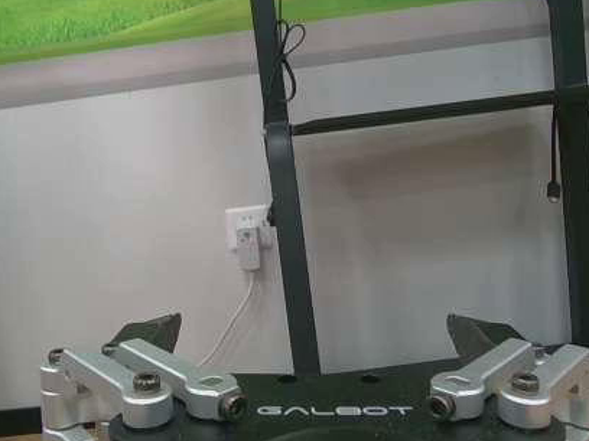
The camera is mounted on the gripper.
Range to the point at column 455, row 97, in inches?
42.9
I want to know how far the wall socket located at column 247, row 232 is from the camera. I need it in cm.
111.9
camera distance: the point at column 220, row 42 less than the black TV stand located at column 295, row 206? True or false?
False.
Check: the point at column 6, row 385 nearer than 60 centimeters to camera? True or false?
False.
